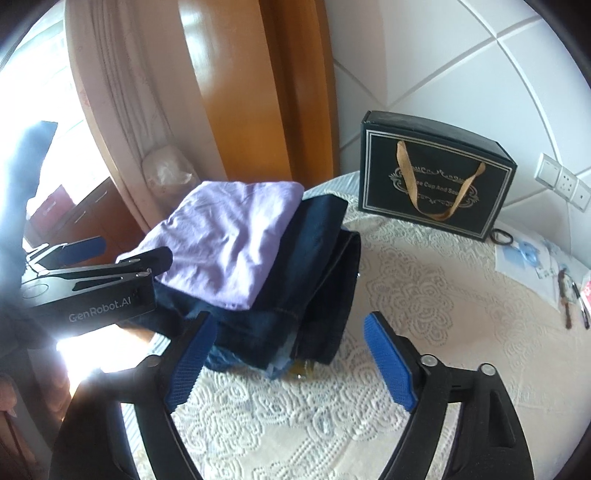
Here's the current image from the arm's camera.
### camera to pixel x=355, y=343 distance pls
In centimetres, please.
26.5 cm.

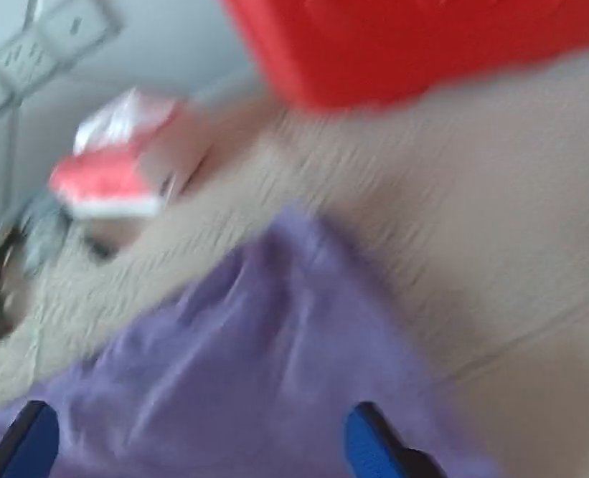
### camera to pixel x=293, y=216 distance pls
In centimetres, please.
26.7 cm.

